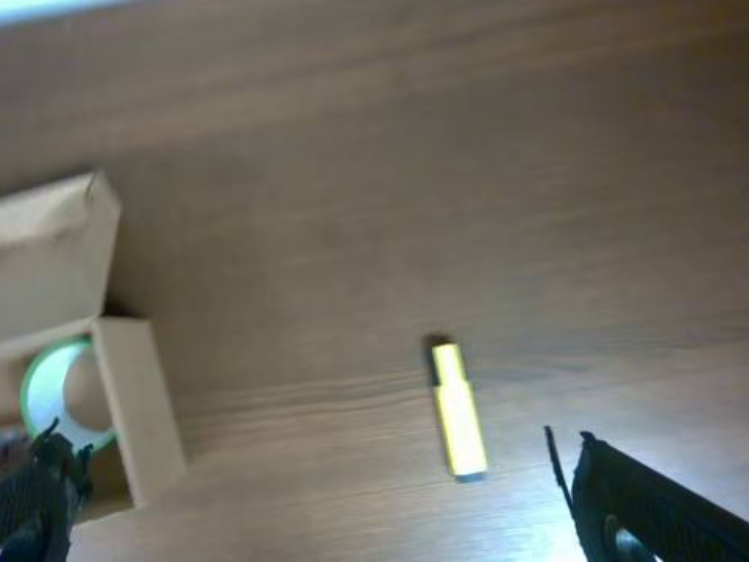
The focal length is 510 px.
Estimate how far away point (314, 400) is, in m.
0.441
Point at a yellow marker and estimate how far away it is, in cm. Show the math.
Pixel: (454, 403)
Endpoints: (444, 344), (471, 479)
Apparent span = sqrt((471 - 444)^2 + (479 - 344)^2) = 138 px
Actual span ≈ 11.3 cm
Depth = focal length * actual span / apparent span = 510 * 11.3 / 138 = 41.8 cm
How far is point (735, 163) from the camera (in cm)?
45.3
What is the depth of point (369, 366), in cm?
44.3
